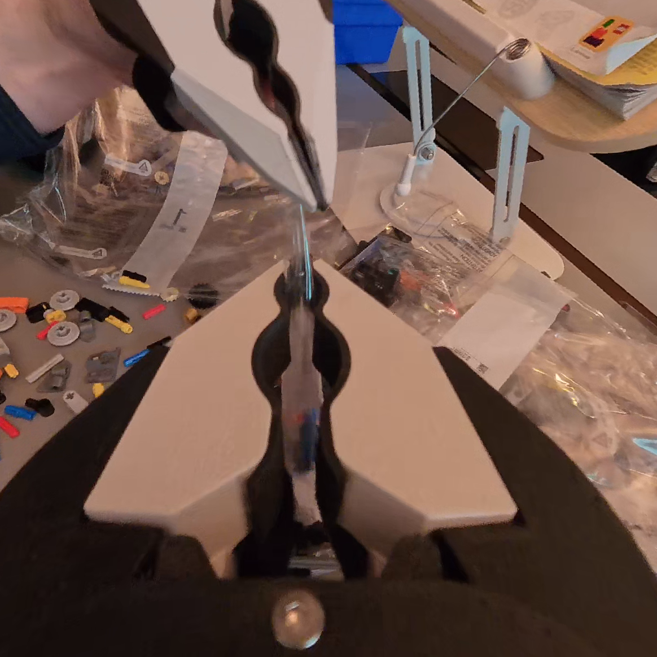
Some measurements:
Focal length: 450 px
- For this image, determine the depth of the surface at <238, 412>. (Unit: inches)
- About 3.1 inches.
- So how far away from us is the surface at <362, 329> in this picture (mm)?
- About 101 millimeters.
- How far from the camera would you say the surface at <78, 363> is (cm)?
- About 27.7 centimeters.
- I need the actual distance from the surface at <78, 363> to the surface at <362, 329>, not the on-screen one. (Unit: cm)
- About 24.2 centimeters.
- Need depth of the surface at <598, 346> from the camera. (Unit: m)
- About 0.301 meters.
